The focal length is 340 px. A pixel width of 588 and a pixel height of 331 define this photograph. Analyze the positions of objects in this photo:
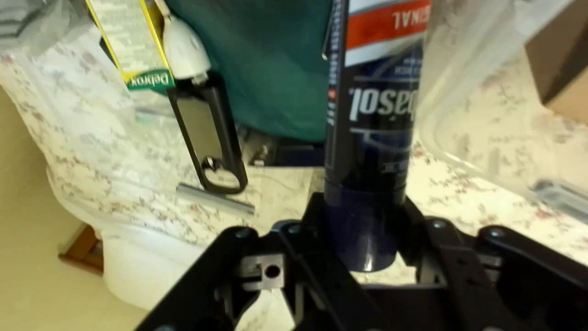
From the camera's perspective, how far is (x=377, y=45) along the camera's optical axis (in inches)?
4.52

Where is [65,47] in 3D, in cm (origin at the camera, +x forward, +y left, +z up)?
(61.0, 41.8, 21.7)

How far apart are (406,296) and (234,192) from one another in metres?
0.328

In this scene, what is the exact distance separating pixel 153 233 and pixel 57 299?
0.577m

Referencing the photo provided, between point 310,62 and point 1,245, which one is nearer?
point 310,62

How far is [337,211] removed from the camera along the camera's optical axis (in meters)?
0.140

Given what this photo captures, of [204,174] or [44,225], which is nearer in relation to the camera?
[204,174]

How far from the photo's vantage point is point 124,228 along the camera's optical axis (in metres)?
1.163

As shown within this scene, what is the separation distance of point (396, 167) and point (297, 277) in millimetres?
58

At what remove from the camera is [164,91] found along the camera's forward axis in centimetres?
33.3

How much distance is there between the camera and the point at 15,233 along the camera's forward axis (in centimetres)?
135.8

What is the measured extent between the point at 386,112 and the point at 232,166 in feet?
0.889

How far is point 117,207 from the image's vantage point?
1.112 meters

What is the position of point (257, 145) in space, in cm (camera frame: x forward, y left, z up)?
(38.9, 4.6, 2.5)

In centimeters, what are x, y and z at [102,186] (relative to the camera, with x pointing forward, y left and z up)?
(102.4, 59.1, -5.8)

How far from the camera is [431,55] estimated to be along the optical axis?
26.0 centimetres

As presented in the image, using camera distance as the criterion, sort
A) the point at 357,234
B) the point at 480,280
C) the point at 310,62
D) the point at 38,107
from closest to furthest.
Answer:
the point at 480,280, the point at 357,234, the point at 310,62, the point at 38,107

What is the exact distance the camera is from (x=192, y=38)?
281 mm

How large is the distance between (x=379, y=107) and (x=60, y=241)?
5.541 feet

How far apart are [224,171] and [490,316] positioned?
33.2 centimetres

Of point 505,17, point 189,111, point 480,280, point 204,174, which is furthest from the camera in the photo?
point 204,174

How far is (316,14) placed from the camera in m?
0.260

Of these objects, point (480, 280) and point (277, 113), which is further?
point (277, 113)
